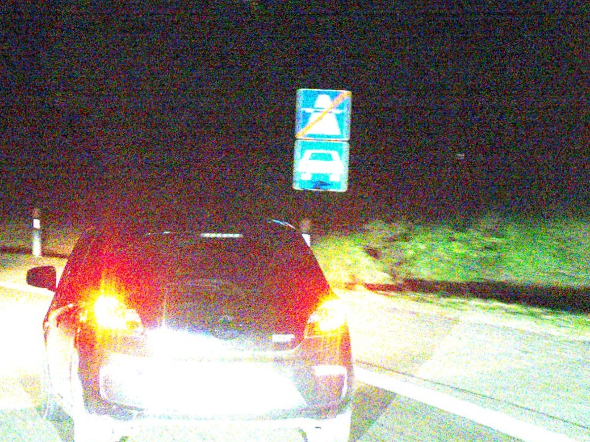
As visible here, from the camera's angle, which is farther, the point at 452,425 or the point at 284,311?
the point at 452,425

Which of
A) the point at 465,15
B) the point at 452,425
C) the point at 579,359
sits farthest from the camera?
the point at 465,15

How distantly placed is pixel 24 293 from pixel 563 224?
15048 mm

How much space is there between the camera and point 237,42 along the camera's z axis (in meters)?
41.2

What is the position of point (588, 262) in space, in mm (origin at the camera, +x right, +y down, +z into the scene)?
(6224, 876, 41406)

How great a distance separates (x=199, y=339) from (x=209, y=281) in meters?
0.38

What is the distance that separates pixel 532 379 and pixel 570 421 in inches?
113

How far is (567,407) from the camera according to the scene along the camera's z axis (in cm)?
1416

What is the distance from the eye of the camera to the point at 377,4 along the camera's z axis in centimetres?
4263

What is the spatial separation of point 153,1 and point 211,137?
372cm

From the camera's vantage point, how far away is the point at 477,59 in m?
34.7

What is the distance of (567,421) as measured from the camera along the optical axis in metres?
13.4

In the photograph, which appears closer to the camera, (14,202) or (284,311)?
(284,311)

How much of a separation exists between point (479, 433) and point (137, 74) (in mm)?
29129

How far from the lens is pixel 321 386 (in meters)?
10.3

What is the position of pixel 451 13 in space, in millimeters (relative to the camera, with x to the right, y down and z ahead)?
(2878, -3786, 35838)

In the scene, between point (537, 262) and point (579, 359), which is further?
point (537, 262)

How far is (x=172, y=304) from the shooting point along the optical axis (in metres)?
10.1

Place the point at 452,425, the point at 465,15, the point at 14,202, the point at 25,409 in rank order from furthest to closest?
the point at 14,202
the point at 465,15
the point at 25,409
the point at 452,425

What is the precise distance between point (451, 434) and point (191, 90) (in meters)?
28.8

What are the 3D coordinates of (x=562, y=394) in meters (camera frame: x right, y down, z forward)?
(2.08, 1.34, 15.11)

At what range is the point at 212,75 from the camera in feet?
141

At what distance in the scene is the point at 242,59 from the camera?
43445 mm
